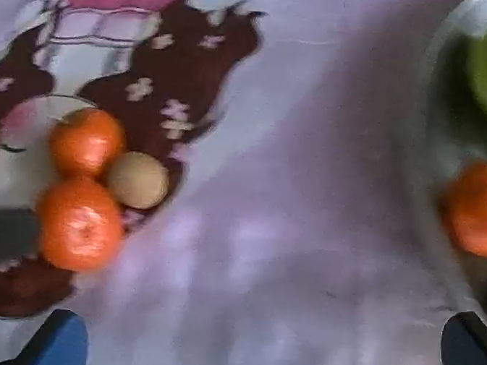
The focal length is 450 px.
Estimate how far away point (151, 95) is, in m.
0.224
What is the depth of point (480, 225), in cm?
15.1
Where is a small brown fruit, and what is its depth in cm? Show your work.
Location: (137, 180)
Edge pixels: (107, 174), (168, 187)
Size in the image = sqrt((168 - 107)^2 + (187 - 174)^2) = 62 px
Physical size: about 2.8 cm
Depth = focal length * physical size / size in the image = 450 * 2.8 / 62 = 20.3 cm
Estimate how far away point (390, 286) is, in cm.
17.0
